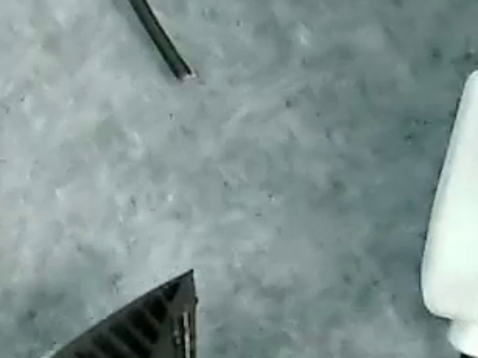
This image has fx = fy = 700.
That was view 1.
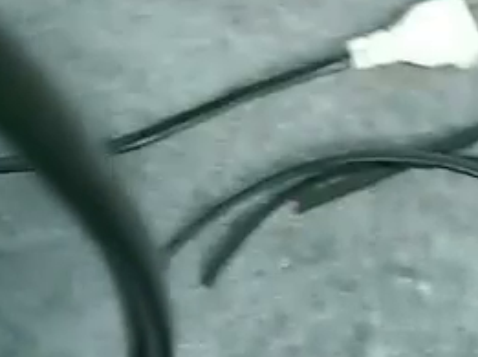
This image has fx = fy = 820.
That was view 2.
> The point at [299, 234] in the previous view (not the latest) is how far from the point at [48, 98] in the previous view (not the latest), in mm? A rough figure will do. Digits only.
69
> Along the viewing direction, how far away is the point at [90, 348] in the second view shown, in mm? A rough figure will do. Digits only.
254
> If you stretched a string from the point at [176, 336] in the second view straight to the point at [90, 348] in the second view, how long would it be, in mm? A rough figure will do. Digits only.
28
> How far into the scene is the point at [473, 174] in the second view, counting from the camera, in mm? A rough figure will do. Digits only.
260
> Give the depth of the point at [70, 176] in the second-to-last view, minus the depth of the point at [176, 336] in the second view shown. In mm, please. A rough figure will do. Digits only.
-83
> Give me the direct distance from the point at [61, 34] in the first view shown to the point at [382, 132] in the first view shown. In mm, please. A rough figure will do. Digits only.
79
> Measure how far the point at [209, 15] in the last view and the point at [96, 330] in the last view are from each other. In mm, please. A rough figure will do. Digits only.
114
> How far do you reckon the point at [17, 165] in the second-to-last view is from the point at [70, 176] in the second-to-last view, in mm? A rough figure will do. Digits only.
14
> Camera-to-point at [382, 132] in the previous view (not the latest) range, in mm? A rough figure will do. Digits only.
156
